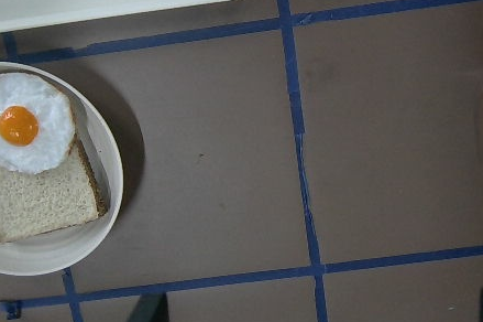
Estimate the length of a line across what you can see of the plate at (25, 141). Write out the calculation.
Actual size ≈ 19.4 cm
Edge pixels: (25, 65), (25, 275)
Size in the image = 275 - 65 = 210 px
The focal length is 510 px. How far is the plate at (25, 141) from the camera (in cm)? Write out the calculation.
Depth = focal length · actual size / size in the image = 510 · 19.4 / 210 = 47.1 cm
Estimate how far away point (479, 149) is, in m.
0.468
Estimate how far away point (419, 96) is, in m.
0.457
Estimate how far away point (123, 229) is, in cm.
49.1
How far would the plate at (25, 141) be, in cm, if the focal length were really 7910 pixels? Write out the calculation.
Depth = focal length · actual size / size in the image = 7910 · 19.4 / 210 = 730.7 cm
